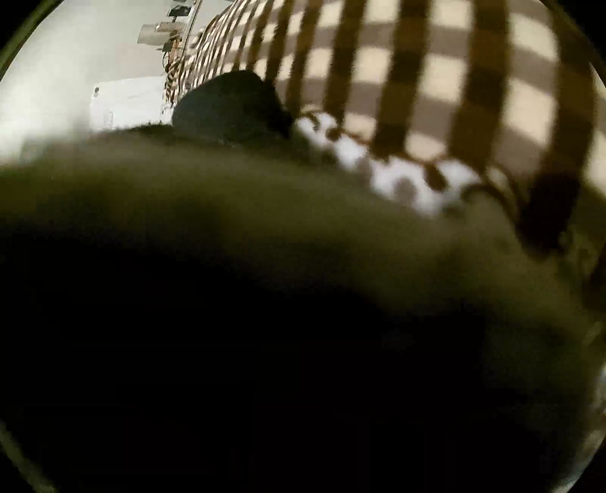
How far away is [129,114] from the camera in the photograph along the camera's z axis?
0.84 meters

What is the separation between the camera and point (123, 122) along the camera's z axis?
0.85 meters

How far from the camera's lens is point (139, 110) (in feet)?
2.84
